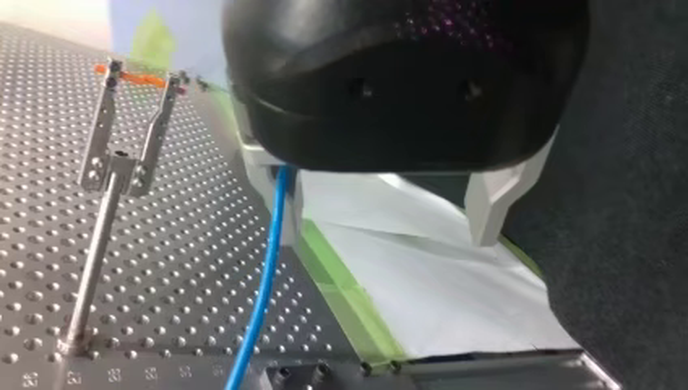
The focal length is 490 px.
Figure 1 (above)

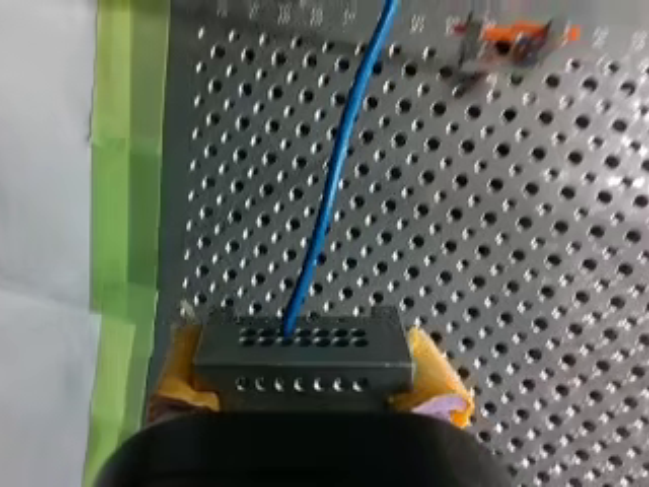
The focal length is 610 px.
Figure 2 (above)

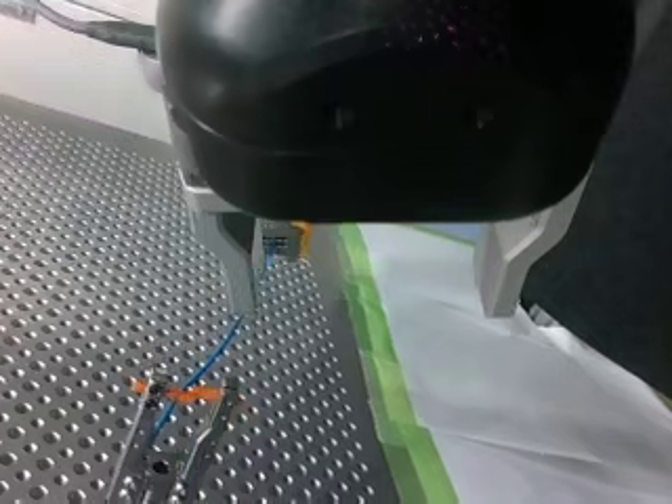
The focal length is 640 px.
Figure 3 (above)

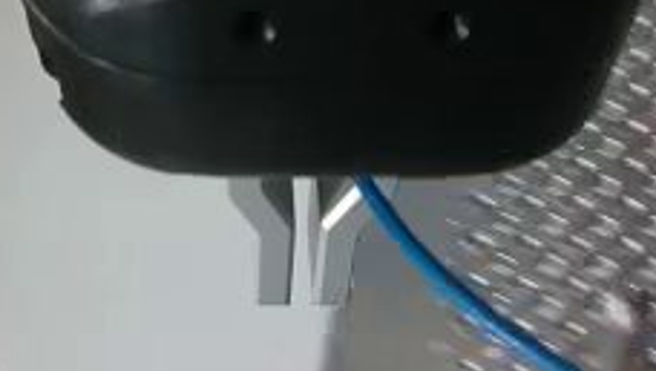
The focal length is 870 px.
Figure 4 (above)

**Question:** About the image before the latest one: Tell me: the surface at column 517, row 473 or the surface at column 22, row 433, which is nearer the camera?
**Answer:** The surface at column 22, row 433 is the nearer one.

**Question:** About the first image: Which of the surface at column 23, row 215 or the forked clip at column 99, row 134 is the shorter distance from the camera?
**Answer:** The forked clip at column 99, row 134 is closest.

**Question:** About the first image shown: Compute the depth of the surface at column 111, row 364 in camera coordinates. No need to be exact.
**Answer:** Estimated at 11 in.

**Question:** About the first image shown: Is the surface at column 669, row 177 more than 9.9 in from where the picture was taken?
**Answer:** yep

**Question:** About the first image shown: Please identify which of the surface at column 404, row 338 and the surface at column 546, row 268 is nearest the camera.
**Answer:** The surface at column 404, row 338 sits closer.

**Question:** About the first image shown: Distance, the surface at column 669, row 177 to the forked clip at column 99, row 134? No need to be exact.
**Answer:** About 22 in, straight-line.

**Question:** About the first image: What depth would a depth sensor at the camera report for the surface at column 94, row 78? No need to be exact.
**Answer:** 26 in or so.

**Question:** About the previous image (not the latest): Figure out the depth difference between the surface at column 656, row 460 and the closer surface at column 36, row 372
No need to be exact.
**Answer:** I'd say 9 in.

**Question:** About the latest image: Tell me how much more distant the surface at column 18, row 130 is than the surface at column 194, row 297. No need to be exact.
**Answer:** The gap is 3 in.

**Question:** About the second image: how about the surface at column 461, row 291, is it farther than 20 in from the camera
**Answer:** nope

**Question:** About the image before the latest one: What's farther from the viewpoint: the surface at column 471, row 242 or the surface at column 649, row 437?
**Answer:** The surface at column 471, row 242.

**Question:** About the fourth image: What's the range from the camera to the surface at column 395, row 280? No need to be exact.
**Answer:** Its depth is about 16 in.

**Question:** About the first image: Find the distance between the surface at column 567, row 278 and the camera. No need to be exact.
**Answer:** Its depth is about 25 in.

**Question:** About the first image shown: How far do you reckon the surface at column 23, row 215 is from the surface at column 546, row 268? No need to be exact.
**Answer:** Looks like 25 in.

